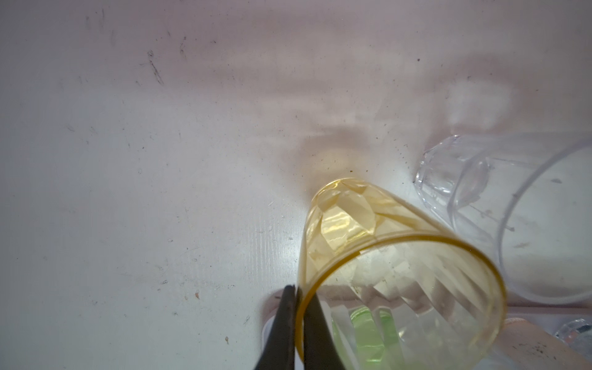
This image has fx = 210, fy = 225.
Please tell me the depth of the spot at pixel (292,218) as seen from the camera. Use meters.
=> 0.190 m
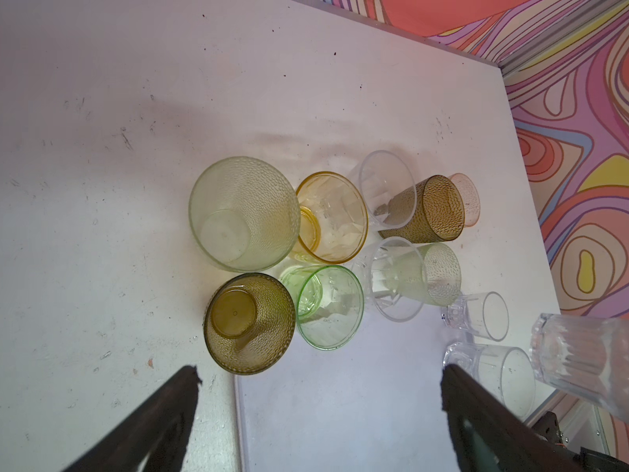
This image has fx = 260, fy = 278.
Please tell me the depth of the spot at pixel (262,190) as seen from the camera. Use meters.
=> 0.228 m
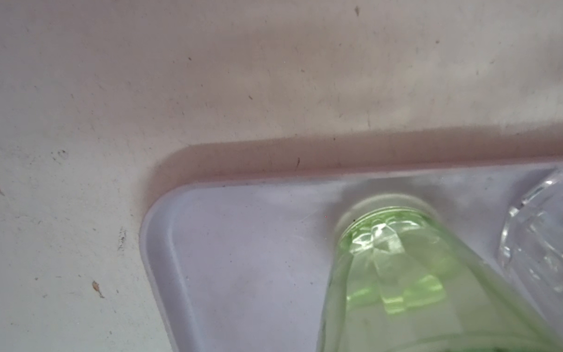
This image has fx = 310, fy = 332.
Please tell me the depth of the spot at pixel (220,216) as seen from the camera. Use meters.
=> 0.146 m
